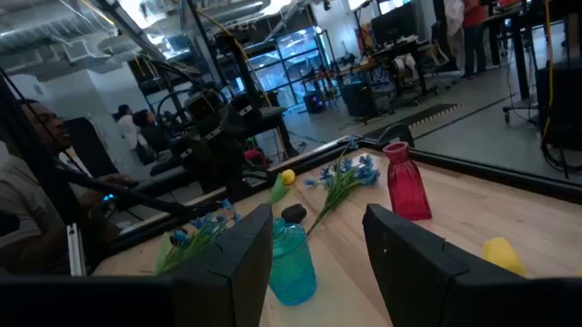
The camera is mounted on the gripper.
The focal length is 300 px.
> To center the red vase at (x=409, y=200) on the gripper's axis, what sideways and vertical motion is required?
6.0 inches to the right, 5.5 inches down
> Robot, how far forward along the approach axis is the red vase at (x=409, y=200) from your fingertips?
11.1 inches
